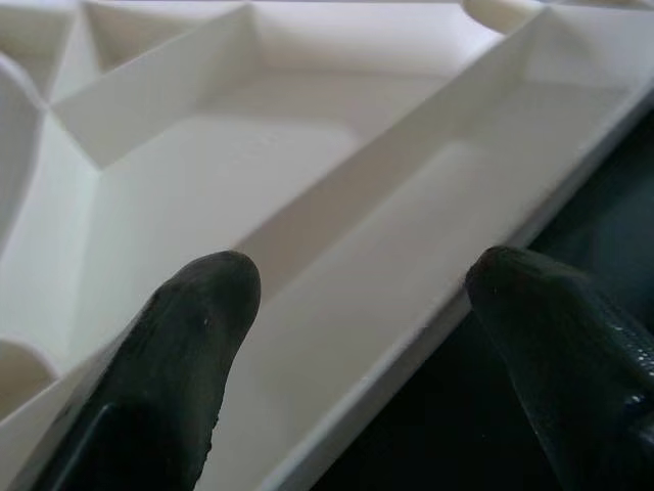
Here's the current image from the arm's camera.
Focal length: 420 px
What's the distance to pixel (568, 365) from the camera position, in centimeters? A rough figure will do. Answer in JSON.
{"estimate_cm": 7}

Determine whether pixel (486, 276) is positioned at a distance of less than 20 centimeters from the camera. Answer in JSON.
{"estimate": true}

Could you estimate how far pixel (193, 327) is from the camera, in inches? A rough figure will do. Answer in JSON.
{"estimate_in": 3}

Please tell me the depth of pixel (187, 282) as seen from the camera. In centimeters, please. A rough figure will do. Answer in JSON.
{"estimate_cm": 8}

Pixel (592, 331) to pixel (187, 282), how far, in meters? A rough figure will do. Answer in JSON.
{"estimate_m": 0.07}

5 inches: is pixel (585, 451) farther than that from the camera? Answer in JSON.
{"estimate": false}

